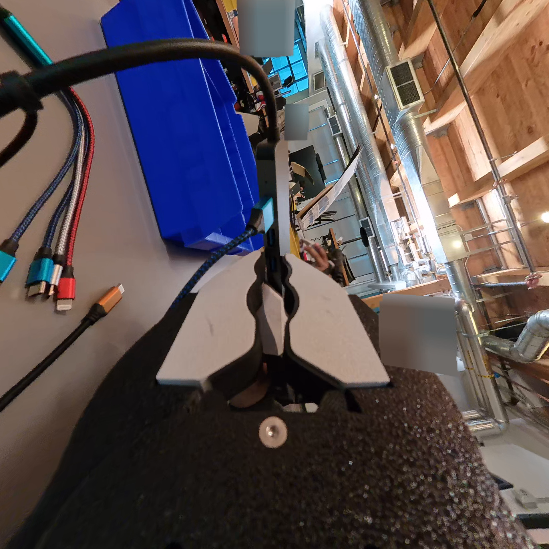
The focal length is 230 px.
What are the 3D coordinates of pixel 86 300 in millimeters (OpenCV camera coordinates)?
(-128, 18, 157)

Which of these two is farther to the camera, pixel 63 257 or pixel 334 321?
pixel 63 257

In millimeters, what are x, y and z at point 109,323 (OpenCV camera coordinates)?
(-121, 36, 168)

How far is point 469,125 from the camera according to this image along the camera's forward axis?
10.710 ft

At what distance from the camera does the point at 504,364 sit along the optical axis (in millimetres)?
3227

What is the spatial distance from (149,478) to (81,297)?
15.6cm

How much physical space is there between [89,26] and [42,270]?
0.29 meters

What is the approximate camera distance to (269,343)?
0.514 feet

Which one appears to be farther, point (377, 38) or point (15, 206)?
point (377, 38)

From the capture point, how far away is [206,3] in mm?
1359

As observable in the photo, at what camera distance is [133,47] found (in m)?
0.06

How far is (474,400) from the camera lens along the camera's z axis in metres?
3.24

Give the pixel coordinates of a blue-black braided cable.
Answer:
(205,266)

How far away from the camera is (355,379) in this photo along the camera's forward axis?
0.06m

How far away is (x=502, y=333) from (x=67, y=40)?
4475 millimetres

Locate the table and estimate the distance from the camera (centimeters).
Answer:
[119, 208], 21.0 centimeters

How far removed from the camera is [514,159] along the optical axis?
7.748ft

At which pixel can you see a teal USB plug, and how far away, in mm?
[264,212], 114 mm

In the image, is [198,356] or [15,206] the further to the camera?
[15,206]

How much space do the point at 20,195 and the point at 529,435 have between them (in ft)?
15.16
